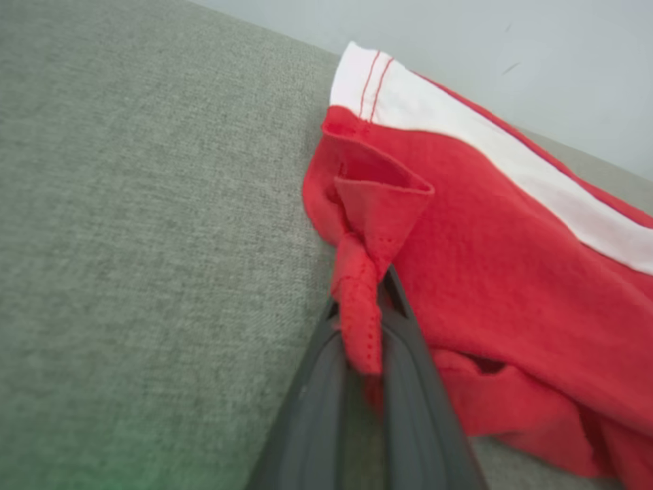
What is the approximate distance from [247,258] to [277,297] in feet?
0.04

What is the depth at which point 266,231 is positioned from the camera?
0.09 meters

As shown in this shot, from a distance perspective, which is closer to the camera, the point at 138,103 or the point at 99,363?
the point at 99,363

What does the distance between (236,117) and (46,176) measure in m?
0.06

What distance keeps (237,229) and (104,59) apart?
0.08 metres

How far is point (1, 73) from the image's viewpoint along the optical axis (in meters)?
0.09

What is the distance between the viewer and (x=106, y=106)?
0.320 ft

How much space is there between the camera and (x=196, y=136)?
0.10 metres

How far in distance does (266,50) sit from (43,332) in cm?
13.8

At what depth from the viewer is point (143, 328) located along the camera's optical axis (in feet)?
0.23

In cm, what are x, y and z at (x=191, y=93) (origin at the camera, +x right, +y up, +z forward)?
(-4.5, 5.0, 11.3)

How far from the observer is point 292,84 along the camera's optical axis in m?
0.14

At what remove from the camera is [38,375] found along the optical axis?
61mm

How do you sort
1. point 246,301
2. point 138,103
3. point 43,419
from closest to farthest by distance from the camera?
point 43,419 → point 246,301 → point 138,103

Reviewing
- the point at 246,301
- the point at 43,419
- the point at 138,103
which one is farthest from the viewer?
the point at 138,103

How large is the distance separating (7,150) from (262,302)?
0.07 metres

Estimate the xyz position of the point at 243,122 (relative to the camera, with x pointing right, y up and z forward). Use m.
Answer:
(-0.028, 0.041, 0.114)

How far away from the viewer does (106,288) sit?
0.234 ft

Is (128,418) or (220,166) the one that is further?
(220,166)

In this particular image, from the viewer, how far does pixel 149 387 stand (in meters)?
0.07

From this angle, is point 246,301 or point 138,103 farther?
point 138,103

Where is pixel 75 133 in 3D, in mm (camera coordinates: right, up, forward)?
(-65, 29, 89)
